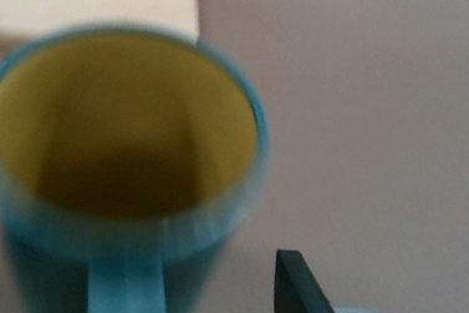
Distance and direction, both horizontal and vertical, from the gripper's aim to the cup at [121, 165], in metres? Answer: left 0.006 meters; up 0.033 meters
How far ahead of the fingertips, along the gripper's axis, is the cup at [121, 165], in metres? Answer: 0.025 meters
